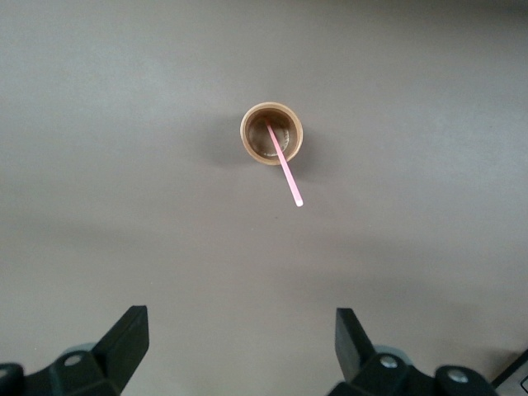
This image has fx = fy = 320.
By how much should the gripper move forward to bring its tips level with the tan cup seen at (285,135)?
Answer:
15.0 in forward.
Is the closest approach of the TCP's axis to the tan cup seen at (285,135) within 2 in? Yes or no?
Answer:
No
